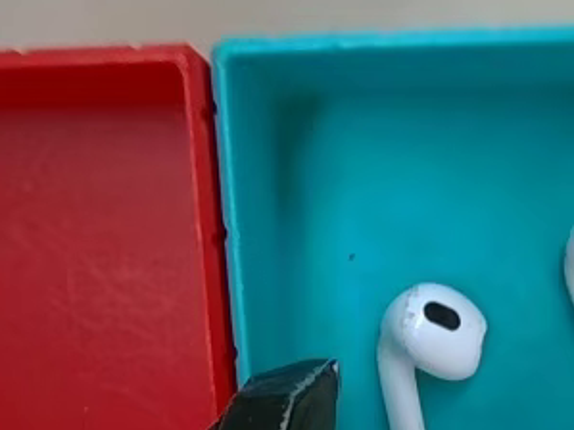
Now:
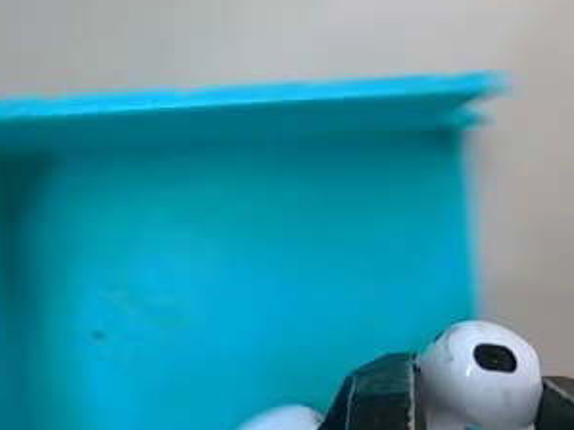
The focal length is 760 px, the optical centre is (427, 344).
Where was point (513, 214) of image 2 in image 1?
out of view
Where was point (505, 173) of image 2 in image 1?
out of view
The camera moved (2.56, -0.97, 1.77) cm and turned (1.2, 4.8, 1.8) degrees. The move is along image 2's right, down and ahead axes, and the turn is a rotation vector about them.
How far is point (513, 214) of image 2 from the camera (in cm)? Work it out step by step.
Match in image 1: out of view, so can't triangulate
Depth ~ 12.0 cm
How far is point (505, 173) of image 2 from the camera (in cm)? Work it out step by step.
Match in image 1: out of view, so can't triangulate
Depth ~ 11.9 cm
